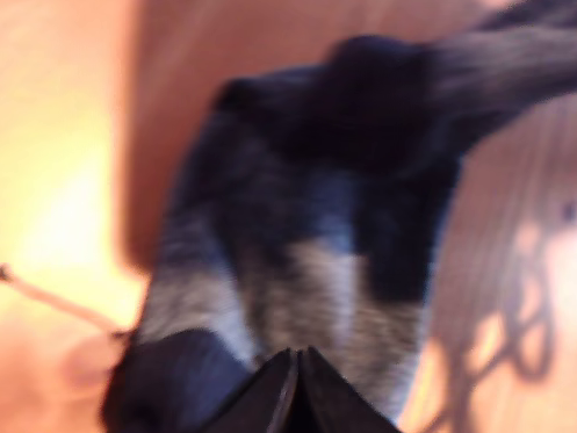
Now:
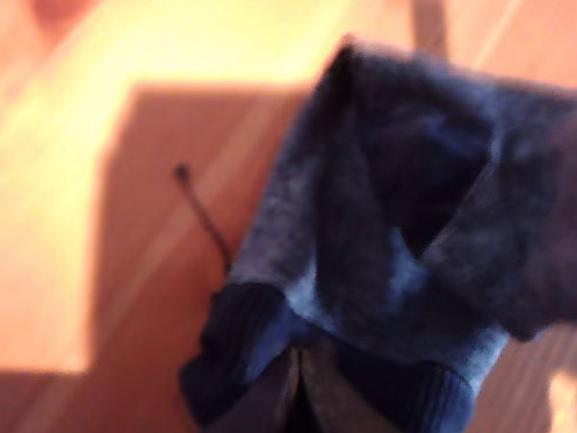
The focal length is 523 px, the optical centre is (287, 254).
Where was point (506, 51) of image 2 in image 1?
hidden
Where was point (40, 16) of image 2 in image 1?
out of view
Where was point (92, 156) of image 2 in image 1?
out of view
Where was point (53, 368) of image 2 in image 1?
out of view
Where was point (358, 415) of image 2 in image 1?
on the gripper
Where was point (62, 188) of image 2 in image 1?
out of view
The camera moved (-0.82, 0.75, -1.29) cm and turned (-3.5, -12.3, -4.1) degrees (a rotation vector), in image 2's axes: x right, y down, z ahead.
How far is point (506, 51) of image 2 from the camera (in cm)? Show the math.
Same point in image 1: hidden, so can't triangulate
Depth by eye ≈ 17.0 cm
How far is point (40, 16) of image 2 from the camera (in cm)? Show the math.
Same point in image 1: out of view, so can't triangulate
Depth by eye ≈ 14.0 cm
